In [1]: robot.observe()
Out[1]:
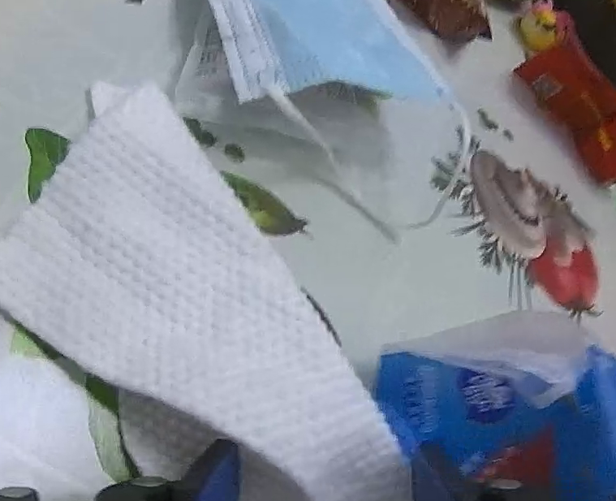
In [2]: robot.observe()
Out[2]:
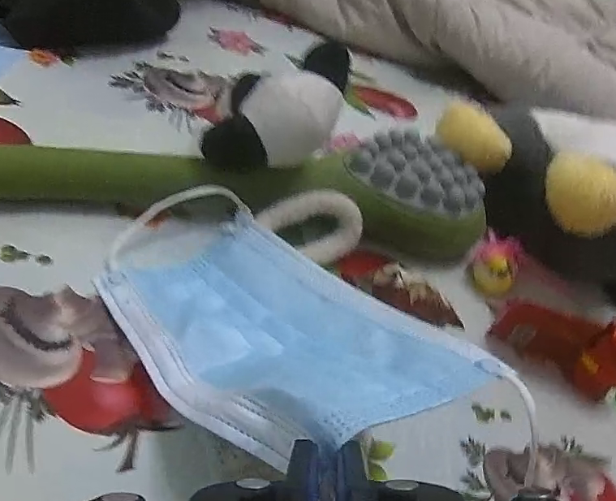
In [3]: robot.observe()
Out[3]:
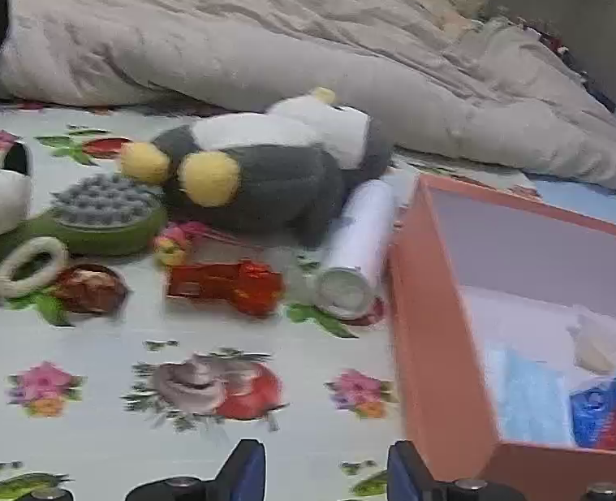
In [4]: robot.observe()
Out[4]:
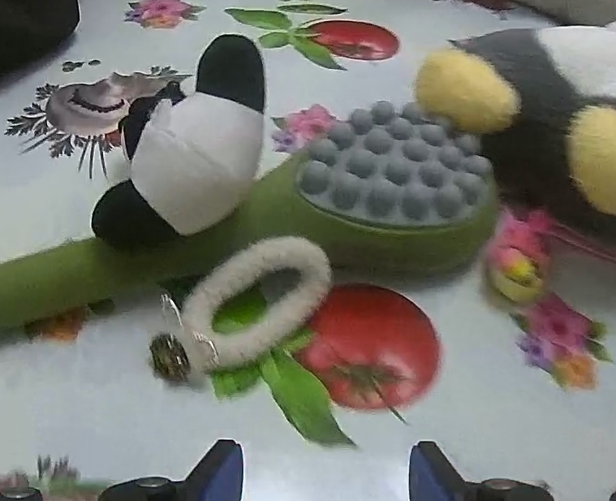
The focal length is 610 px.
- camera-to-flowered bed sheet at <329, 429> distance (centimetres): 24.5
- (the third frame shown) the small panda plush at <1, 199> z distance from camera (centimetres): 47.9
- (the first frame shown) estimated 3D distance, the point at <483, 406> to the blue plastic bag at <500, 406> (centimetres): 0.5
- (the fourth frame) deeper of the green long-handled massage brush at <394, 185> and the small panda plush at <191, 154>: green long-handled massage brush
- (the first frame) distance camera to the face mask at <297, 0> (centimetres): 24.4
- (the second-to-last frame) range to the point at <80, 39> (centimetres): 80.8
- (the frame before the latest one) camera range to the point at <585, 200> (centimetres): 95.0
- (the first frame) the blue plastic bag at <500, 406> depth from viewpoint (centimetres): 17.5
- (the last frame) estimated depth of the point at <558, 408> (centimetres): 26.9
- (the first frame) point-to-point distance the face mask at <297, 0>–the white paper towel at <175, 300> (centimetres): 14.7
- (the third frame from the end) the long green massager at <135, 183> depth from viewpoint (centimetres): 31.7
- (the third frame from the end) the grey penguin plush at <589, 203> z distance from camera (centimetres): 34.7
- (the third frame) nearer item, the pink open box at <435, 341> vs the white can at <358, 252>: pink open box
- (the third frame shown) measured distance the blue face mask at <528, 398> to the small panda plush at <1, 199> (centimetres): 49.2
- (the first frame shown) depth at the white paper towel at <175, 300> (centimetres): 16.7
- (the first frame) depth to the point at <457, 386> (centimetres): 18.0
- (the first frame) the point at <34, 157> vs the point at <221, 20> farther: point at <221, 20>
